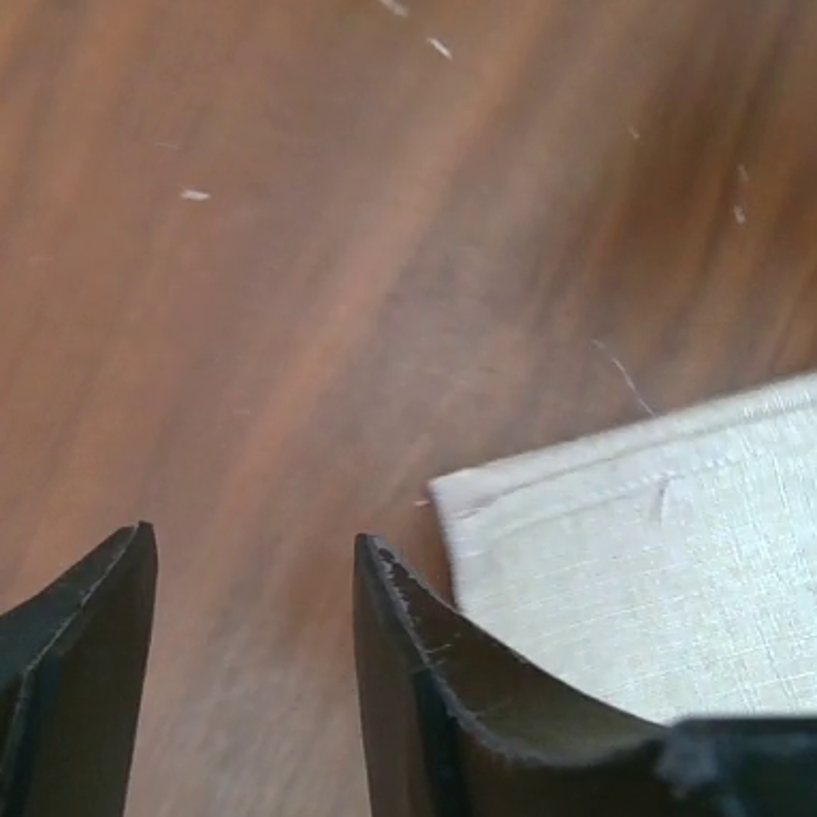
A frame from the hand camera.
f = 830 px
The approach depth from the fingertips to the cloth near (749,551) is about 4 centimeters.
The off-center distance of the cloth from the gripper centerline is 13 centimeters right.
